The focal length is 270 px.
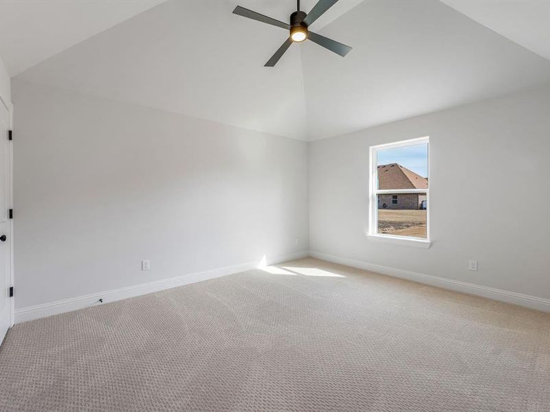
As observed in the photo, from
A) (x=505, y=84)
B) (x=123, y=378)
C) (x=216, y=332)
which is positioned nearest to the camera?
(x=123, y=378)

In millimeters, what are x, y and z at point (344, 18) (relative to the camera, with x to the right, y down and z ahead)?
(694, -1886, 2669)

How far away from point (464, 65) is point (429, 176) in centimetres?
134

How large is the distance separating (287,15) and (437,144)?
241 cm

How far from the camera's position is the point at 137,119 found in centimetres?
317

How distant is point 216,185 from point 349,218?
2259 millimetres

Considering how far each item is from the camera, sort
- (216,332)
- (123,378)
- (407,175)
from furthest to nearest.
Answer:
(407,175) > (216,332) > (123,378)

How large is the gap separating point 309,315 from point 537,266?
2.42 metres

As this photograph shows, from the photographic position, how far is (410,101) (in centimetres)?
340

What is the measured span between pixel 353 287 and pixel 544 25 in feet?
9.74

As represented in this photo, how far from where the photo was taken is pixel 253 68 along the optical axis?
10.5 feet

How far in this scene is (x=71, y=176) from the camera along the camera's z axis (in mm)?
2777

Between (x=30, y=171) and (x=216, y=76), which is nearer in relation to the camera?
(x=30, y=171)

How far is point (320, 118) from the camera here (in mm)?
4360

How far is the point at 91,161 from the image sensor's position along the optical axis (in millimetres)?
2885

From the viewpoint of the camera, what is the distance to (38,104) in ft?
8.54

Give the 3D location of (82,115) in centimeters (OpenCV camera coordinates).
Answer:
(-205, -96, 284)

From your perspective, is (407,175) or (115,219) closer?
(115,219)

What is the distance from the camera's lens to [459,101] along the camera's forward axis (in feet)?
10.4

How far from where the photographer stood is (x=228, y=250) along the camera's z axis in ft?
13.3

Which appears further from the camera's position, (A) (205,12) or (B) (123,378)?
(A) (205,12)

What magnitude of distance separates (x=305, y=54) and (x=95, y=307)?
372 cm

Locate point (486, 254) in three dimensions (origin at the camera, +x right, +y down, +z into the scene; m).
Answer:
(2.45, 0.56, 3.07)
